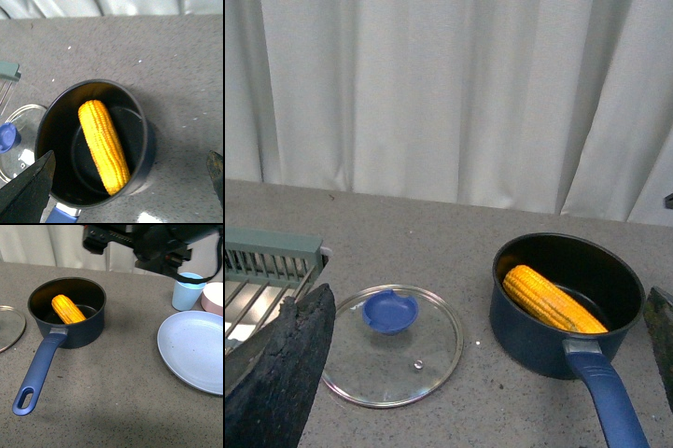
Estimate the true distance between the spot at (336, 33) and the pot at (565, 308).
approx 0.534 m
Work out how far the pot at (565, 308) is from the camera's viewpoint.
0.420 m.
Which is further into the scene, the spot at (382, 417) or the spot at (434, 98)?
It would be the spot at (434, 98).
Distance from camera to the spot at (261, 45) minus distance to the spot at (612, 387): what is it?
About 0.325 m further away.
